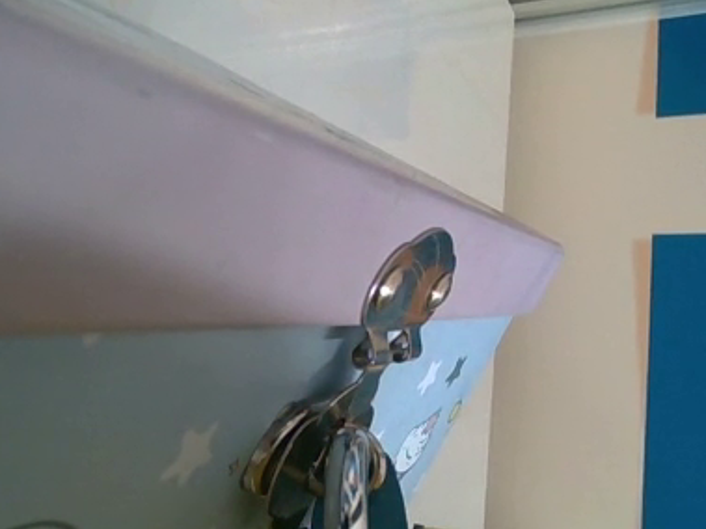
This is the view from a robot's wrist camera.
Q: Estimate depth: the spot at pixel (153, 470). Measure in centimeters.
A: 6.5 centimeters
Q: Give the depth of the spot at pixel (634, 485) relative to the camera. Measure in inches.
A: 24.4 inches
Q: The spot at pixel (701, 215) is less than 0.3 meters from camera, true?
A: No
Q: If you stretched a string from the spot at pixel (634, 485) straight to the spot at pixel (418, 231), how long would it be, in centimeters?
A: 61.5 centimeters
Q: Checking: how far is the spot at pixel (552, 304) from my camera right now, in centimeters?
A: 68.2 centimeters
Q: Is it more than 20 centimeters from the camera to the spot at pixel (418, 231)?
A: No
